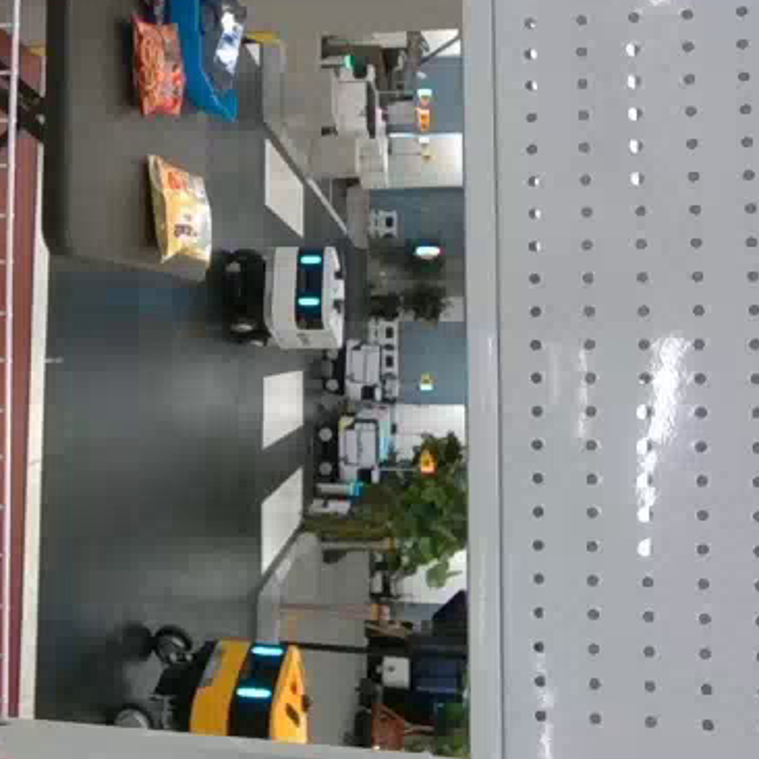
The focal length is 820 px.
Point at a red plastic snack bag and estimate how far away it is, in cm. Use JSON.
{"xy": [158, 63], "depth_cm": 144.3}
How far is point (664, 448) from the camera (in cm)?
38.4
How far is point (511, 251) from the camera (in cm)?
40.0
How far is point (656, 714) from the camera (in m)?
0.38
